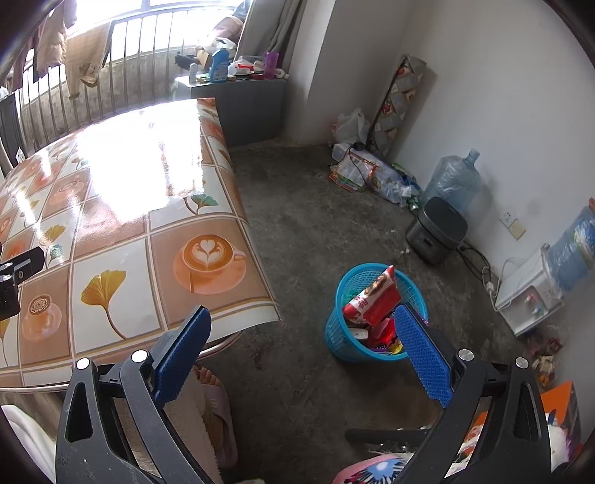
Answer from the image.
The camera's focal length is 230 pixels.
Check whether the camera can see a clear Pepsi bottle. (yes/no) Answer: No.
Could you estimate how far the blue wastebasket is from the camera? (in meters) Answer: Approx. 0.499 metres.
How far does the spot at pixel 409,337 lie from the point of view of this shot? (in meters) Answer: Approx. 0.092 metres.
